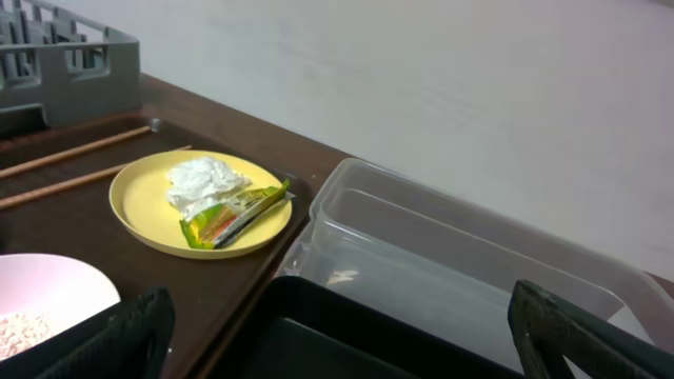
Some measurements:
Query: Camera-relative depth: does the white bowl seen at (55,288) move closer or farther to get to the yellow plate seen at (149,216)?
Result: Farther.
Query: Does the yellow plate seen at (149,216) lie to the right of the claw here?
Result: Nope.
Query: hey, quick one: which side does the white bowl seen at (55,288) need to scoot toward to be centred horizontally in the picture?
Result: Right.
Query: Considering only the image's vertical axis, to reach the yellow plate seen at (149,216), which way does the white bowl seen at (55,288) need to move?
Result: Up.
